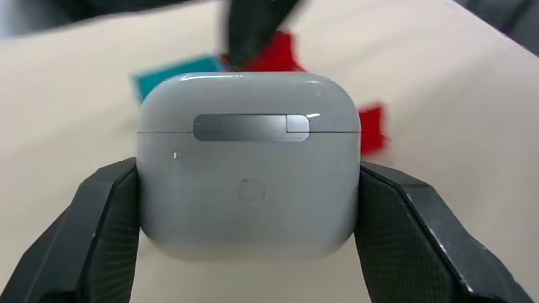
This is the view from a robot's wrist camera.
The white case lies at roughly 3.5 inches from the camera.
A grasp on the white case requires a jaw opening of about 2.0 inches.
